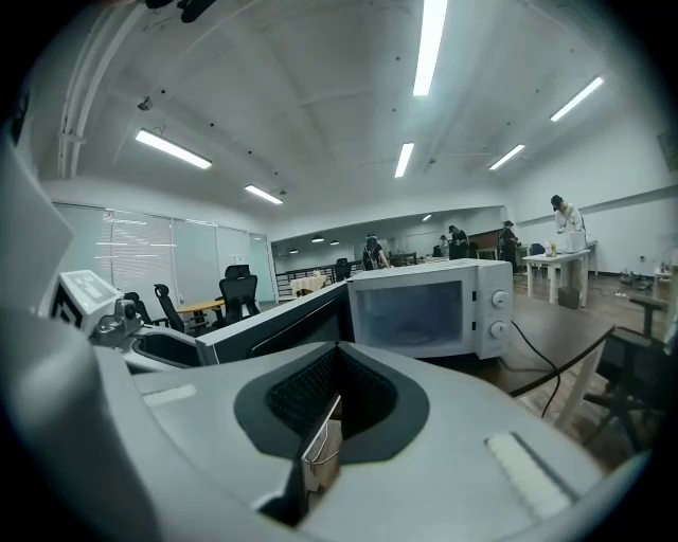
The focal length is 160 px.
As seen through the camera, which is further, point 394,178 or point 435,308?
point 394,178

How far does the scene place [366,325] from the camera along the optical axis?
467 mm

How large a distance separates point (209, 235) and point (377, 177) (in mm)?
4969

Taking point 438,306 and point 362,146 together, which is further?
point 362,146

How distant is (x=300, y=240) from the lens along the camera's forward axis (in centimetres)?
583.6

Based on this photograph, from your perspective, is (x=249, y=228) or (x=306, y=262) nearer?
(x=249, y=228)

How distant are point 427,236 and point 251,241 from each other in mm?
5796

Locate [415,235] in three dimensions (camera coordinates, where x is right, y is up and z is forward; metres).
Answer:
(2.545, 1.013, 5.002)

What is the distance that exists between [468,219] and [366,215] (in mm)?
3624

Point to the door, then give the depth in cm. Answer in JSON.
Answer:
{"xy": [274, 328], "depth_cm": 17.8}

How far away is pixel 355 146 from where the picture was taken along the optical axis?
322.0 cm

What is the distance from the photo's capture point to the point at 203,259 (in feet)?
10.518

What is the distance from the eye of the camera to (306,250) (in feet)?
19.045

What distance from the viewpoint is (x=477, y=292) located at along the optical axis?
1.043 ft

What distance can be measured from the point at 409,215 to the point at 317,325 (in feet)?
16.078

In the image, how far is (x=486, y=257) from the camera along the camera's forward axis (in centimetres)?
434.2

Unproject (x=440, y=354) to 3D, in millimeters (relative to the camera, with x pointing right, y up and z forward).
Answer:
(274, -240, 361)

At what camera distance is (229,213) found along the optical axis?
13.124ft
